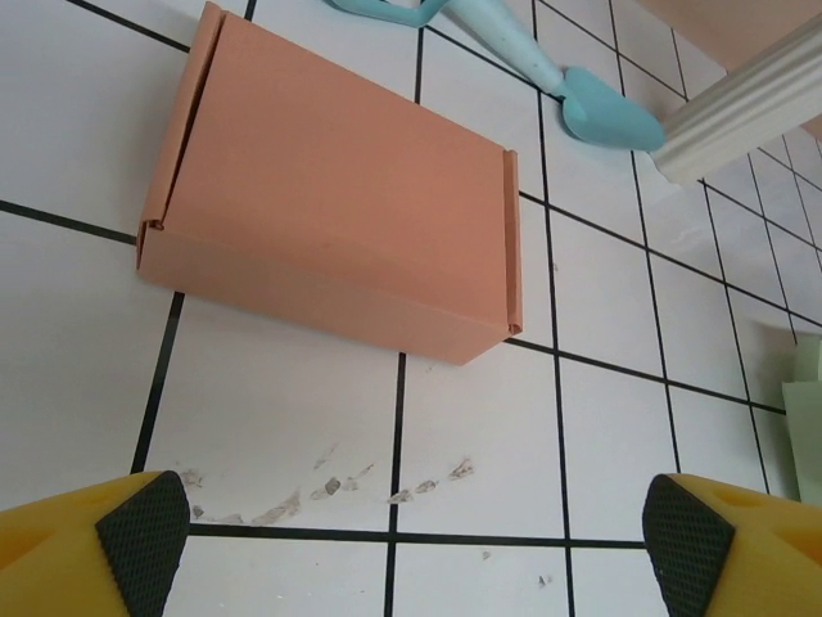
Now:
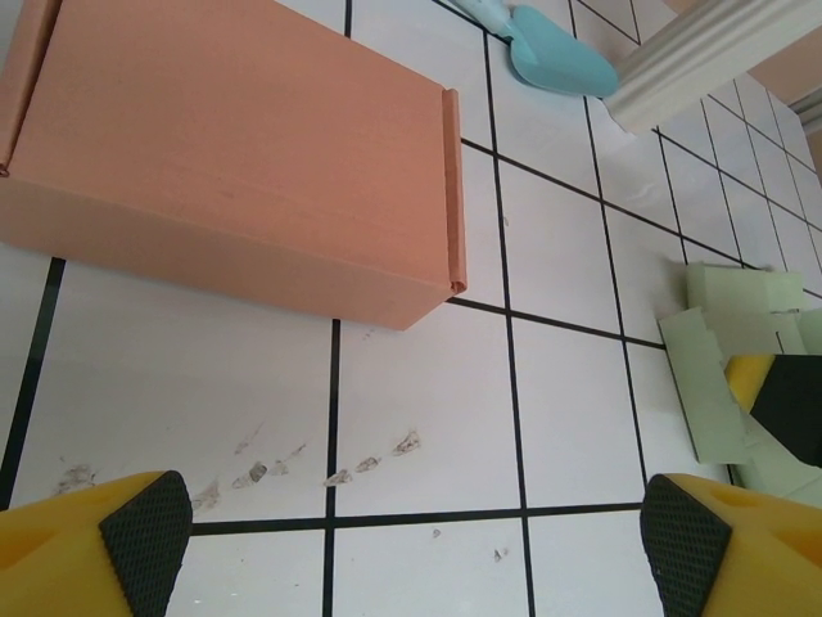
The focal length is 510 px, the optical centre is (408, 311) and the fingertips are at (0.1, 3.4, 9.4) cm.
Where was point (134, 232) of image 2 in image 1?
[247, 274]
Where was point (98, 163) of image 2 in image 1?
[227, 218]
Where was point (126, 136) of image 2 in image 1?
[249, 196]
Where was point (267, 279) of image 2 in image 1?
[349, 316]
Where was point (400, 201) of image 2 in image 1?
[465, 250]
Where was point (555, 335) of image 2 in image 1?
[600, 375]
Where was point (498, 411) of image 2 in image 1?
[546, 447]
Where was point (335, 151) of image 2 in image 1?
[412, 206]
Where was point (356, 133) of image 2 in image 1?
[429, 190]
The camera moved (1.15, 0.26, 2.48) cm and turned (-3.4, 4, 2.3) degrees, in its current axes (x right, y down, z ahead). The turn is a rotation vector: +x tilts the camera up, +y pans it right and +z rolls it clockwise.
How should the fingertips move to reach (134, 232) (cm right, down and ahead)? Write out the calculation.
Match in image 1: (247, 274)
Lens distortion: small
Corrected for the turn = (247, 274) rotated by (3.4, -4, -2.3) degrees = (204, 250)
Shift in x = 204 - 134 = 70 px
Pixels from centre = 204 - 408 = -204 px
Depth = (focal length · move right - pixels from centre · move ahead) / shift = (510 · 1.15 - (-204) · 2.48) / 70 = (586.5 - (-505.92)) / 70 = 1092.42 / 70 = 15.6 cm
Right of the camera = (x - centre x) · depth / focal length = (134 - 408) · 15.6 / 510 = -8.4 cm
Down from the camera = (y - centre y) · depth / focal length = (232 - 311) · 15.6 / 510 = -2.4 cm
From the fingertips = (right, down, depth) - fingertips = (-8.4, -2.4, 15.6) - (0.1, 3.4, 9.4) = (-8.5, -5.8, 6.2) cm
Would the fingertips close on that exact spot? no
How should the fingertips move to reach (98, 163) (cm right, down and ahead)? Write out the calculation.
Match in image 1: (227, 218)
Lens distortion: small
Corrected for the turn = (227, 218) rotated by (3.4, -4, -2.3) degrees = (179, 192)
Shift in x = 179 - 98 = 81 px
Pixels from centre = 179 - 408 = -229 px
Depth = (focal length · move right - pixels from centre · move ahead) / shift = (510 · 1.15 - (-229) · 2.48) / 81 = (586.5 - (-567.92)) / 81 = 1154.42 / 81 = 14.3 cm
Right of the camera ≈ -8.9 cm
Down from the camera ≈ -4.2 cm
From the fingertips = (right, down, depth) - fingertips = (-8.9, -4.2, 14.3) - (0.1, 3.4, 9.4) = (-9.0, -7.6, 4.9) cm
Would the fingertips close on that exact spot? no
